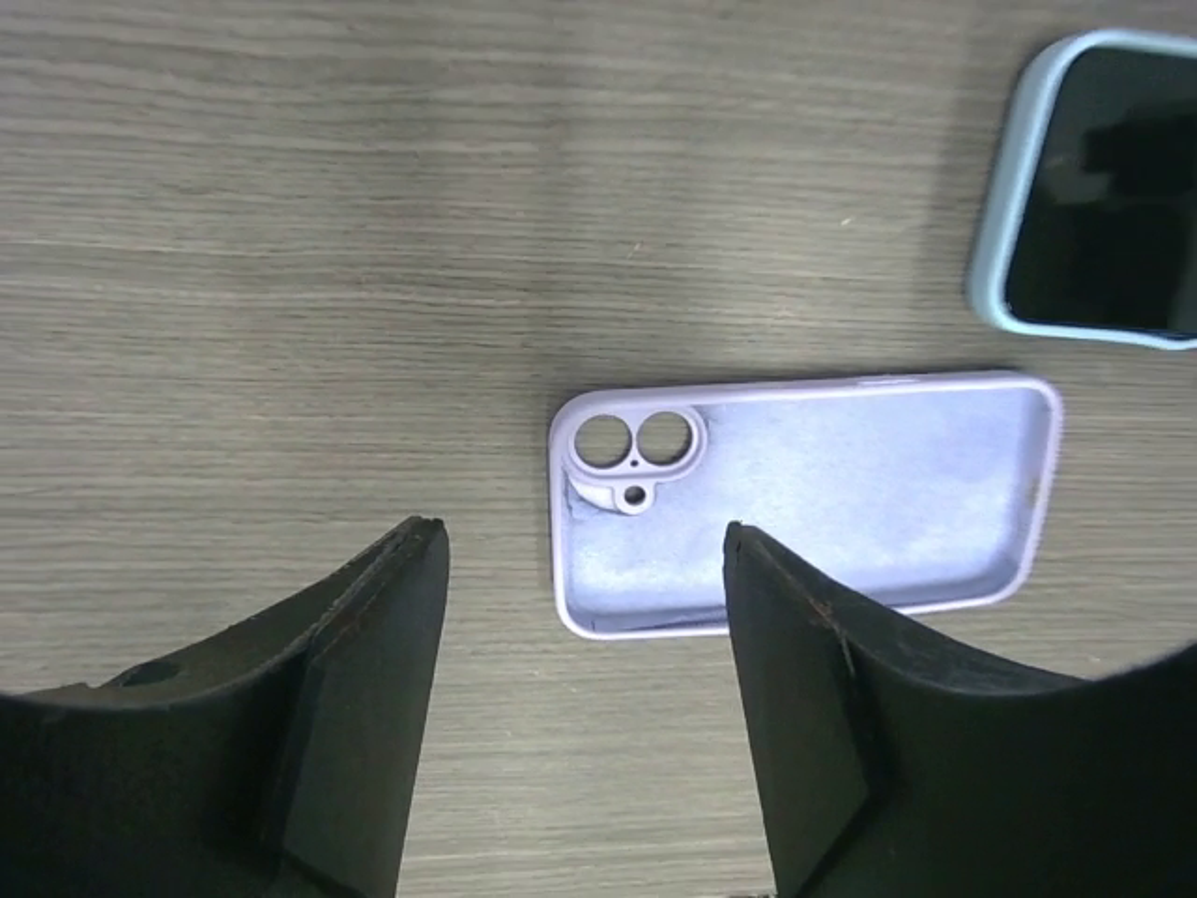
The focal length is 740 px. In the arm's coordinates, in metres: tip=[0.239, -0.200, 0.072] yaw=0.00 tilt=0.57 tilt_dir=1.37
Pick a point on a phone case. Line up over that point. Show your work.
Phone case: at (1033, 103)
Where the gripper would land: (557, 450)
Offset right in the image ≈ 0.120 m
Offset up in the image ≈ 0.091 m
Image right, in the arm's axes = (cos(yaw), sin(yaw)) = (cos(0.00), sin(0.00)) = (1.000, 0.000)
Image up, in the arm's axes = (-sin(yaw), cos(yaw)) = (0.000, 1.000)
Move = offset right × image right + offset up × image up = 0.120 × (1.000, 0.000) + 0.091 × (0.000, 1.000) = (0.120, 0.091) m
Target = tip + move = (0.239, -0.200) + (0.120, 0.091) = (0.359, -0.109) m
Length of the move = √(0.120² + 0.091²) = 0.151 m
Already lined up (within 0.02 m)? 0.151 ≥ 0.02, so no
